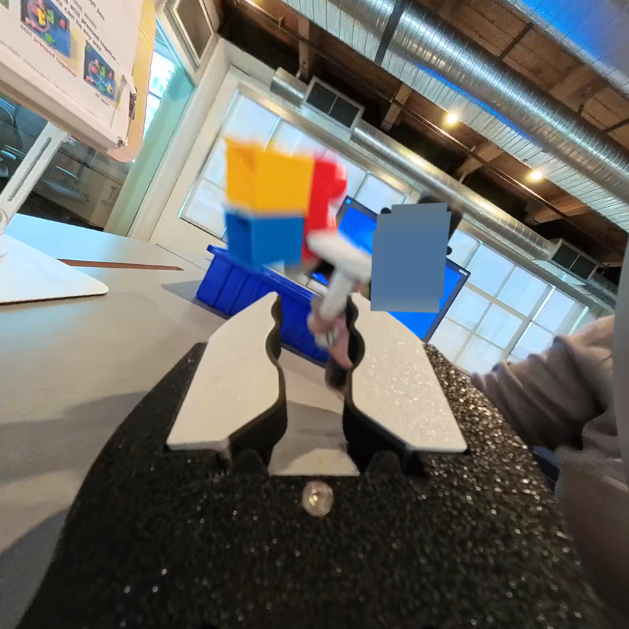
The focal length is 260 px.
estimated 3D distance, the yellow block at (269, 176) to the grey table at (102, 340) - 208 mm
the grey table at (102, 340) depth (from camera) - 228 mm
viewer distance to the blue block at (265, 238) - 149 mm
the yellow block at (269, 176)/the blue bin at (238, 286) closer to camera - the yellow block
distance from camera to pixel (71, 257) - 365 mm
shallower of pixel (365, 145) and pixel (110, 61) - pixel (110, 61)
